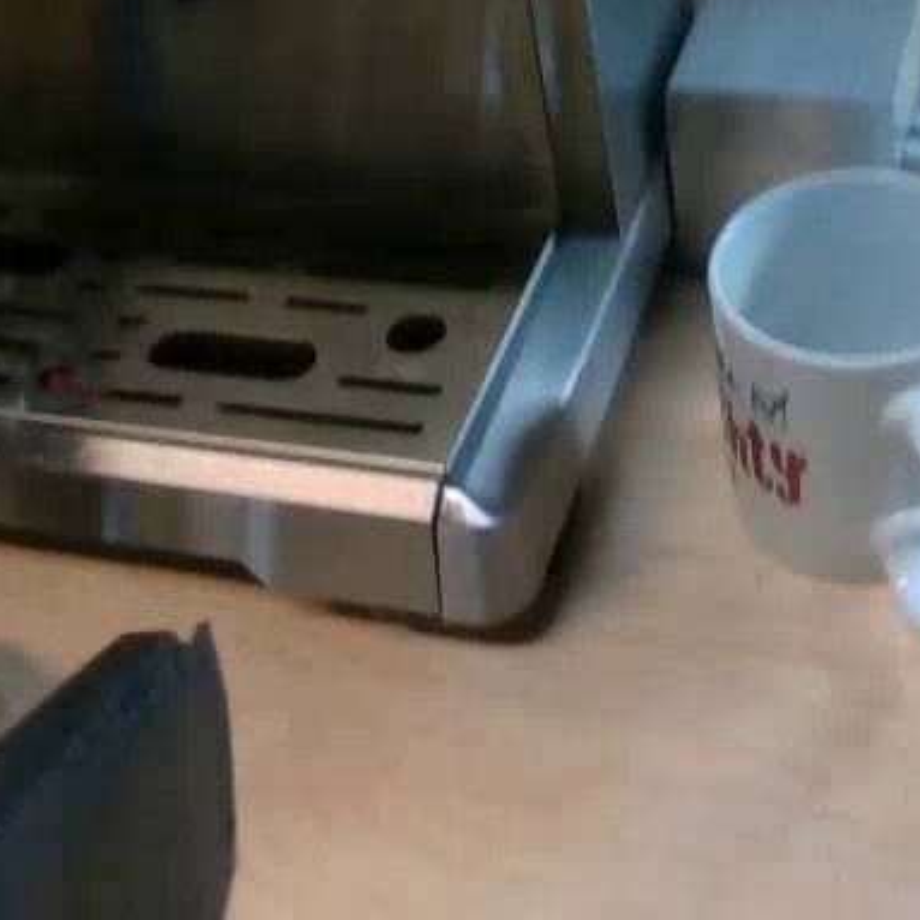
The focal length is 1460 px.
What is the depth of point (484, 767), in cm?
40.6
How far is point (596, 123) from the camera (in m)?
0.457
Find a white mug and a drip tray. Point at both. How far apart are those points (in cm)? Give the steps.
White mug: pixel (851, 380), depth ≈ 37.2 cm
Drip tray: pixel (154, 344), depth ≈ 46.8 cm
Gap in the image plane ≈ 20.4 cm
Depth gap = 46.8 − 37.2 = 9.6 cm
Total distance = √(gap in the image plane² + depth gap²) = √(20.4² + 9.6²) = 22.5 cm
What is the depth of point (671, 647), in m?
0.426
